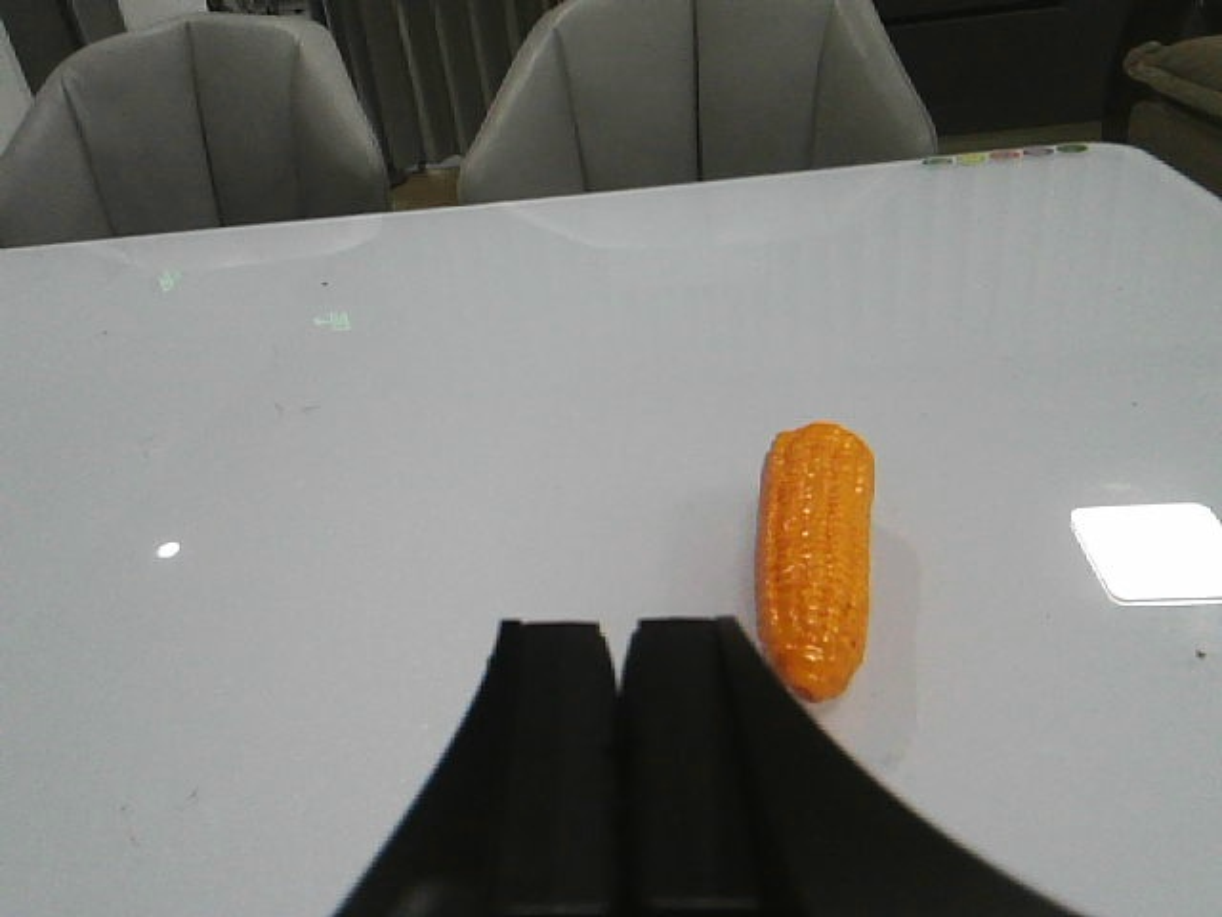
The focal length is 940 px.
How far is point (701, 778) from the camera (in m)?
0.085
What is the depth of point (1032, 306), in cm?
57.1
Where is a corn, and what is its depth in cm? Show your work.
Location: (816, 488)
Endpoints: (756, 558), (867, 563)
Apparent size = sqrt((867 - 756)^2 + (563 - 558)^2) = 111 px
Actual size ≈ 3.9 cm
Depth = focal length * actual size / apparent size = 940 * 3.9 / 111 = 33.0 cm
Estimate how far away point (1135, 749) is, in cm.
29.6
